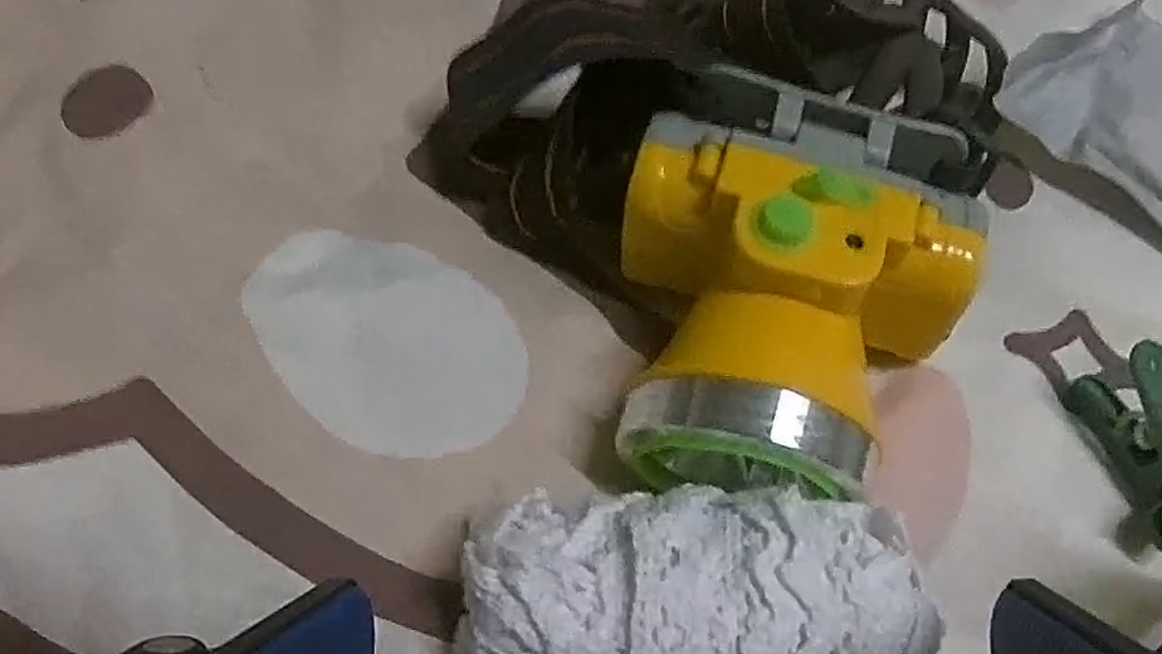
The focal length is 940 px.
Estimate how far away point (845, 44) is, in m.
0.205
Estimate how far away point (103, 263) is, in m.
0.178
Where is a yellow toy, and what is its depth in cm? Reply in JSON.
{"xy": [792, 215], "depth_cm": 16.8}
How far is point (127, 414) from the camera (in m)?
0.169
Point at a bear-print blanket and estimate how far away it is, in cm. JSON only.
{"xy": [87, 317], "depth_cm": 17.3}
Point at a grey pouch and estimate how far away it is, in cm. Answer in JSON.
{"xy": [1127, 101], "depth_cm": 23.2}
